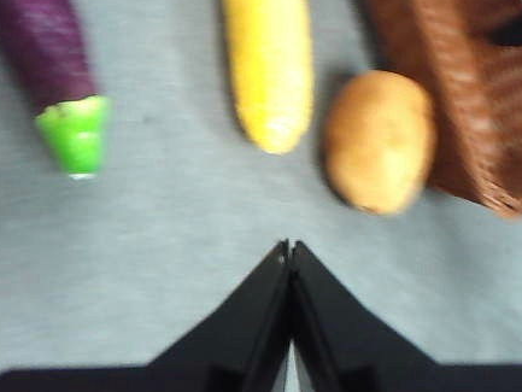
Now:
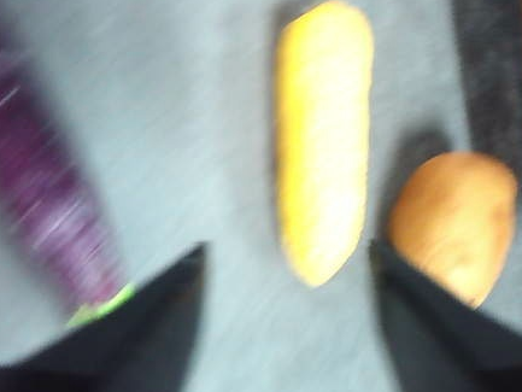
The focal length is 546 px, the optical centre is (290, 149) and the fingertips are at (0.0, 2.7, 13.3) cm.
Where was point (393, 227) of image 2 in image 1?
[328, 129]
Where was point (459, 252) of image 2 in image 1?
[390, 134]
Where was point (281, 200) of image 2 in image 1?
[236, 77]
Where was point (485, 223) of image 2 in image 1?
[407, 112]
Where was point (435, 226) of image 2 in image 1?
[367, 116]
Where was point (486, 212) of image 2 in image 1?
[406, 104]
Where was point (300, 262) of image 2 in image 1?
[259, 127]
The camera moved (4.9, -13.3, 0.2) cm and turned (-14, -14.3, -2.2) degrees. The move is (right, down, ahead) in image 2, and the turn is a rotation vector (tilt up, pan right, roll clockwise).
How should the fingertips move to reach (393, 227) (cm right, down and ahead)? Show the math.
Same point in image 1: (328, 129)
Lens distortion: small
Without the rotation = (328, 129) rotated by (14, 14.3, 2.2) degrees = (479, -10)
Parallax in y = -10 - 227 = -237 px
Pixels from centre = -10 - 149 = -159 px
Depth = (focal length * move down - pixels from centre * move ahead) / parallax = (546 * (-13.3) - (-159) * 0.2) / (-237) = (-7261.8 - (-31.8)) / (-237) = -7230 / (-237) = 30.5 cm
Right of the camera = (x - centre x) * depth / focal length = (393 - 290) * 30.5 / 546 = 5.8 cm
Down from the camera = (y - centre y) * depth / focal length = (227 - 149) * 30.5 / 546 = 4.4 cm
From the fingertips = (right, down, depth) - fingertips = (5.8, 4.4, 30.5) - (0.0, 2.7, 13.3) = (5.8, 1.7, 17.2) cm
Would the fingertips close on that exact spot? no
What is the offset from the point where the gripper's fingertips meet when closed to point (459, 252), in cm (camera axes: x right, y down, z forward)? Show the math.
Same point in image 1: (390, 134)
Lens distortion: small
Without the rotation = (390, 134) rotated by (14, 14.3, 2.2) degrees = (552, -4)
Parallax in y = -4 - 252 = -256 px
Pixels from centre = -4 - 149 = -153 px
Depth = (focal length * move down - pixels from centre * move ahead) / parallax = (546 * (-13.3) - (-153) * 0.2) / (-256) = (-7261.8 - (-30.6)) / (-256) = -7231.2 / (-256) = 28.2 cm
Right of the camera = (x - centre x) * depth / focal length = (459 - 290) * 28.2 / 546 = 8.7 cm
Down from the camera = (y - centre y) * depth / focal length = (252 - 149) * 28.2 / 546 = 5.3 cm
From the fingertips = (right, down, depth) - fingertips = (8.7, 5.3, 28.2) - (0.0, 2.7, 13.3) = (8.7, 2.6, 14.9) cm
Would the fingertips close on that exact spot? no
